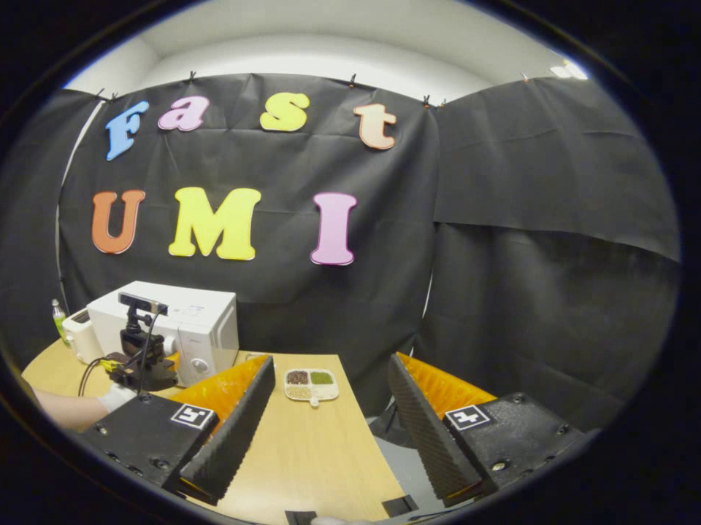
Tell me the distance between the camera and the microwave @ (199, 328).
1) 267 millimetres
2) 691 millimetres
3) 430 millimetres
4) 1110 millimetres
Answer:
3) 430 millimetres
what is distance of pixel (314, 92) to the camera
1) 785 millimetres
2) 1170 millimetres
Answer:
1) 785 millimetres
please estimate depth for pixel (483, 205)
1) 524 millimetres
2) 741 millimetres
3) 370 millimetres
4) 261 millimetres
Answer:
2) 741 millimetres
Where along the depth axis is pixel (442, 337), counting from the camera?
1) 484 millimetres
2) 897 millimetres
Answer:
2) 897 millimetres
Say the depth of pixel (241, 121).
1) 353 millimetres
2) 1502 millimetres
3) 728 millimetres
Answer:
3) 728 millimetres
